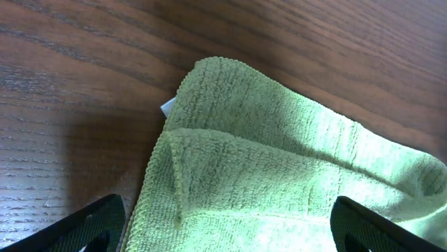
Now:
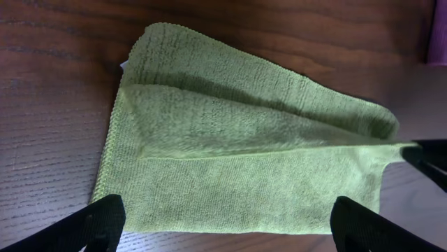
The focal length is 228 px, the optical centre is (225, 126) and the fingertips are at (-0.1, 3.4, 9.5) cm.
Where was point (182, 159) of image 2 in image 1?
[227, 222]
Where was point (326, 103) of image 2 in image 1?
[378, 153]
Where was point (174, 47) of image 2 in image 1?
[230, 84]
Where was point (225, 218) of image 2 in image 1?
out of view
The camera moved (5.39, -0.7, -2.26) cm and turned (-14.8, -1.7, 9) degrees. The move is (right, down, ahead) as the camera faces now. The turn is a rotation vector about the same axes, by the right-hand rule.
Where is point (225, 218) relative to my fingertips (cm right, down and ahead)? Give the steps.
In image 1: out of view, so can't triangulate
Estimated depth ~ 20.0 cm
Right of the camera = (x - centre x) * depth / focal length = (225 - 225) * 20.0 / 228 = 0.0 cm
Down from the camera = (y - centre y) * depth / focal length = (218 - 126) * 20.0 / 228 = 8.1 cm
From the fingertips = (right, down, depth) - fingertips = (0.0, 8.1, 20.0) - (-0.1, 3.4, 9.5) = (0.1, 4.7, 10.5) cm
Is that point where the fingertips would close? no
